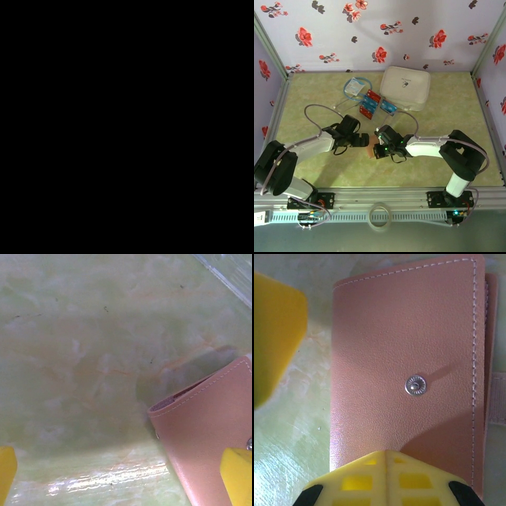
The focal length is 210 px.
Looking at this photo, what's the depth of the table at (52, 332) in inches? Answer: 4.6
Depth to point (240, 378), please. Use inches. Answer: 5.3
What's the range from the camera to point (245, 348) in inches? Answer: 5.9
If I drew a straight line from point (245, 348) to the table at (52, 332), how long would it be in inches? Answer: 5.2
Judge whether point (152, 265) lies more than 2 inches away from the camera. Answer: yes
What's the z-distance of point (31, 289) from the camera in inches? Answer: 4.5
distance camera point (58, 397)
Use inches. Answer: 4.7
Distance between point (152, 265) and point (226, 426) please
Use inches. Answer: 4.4
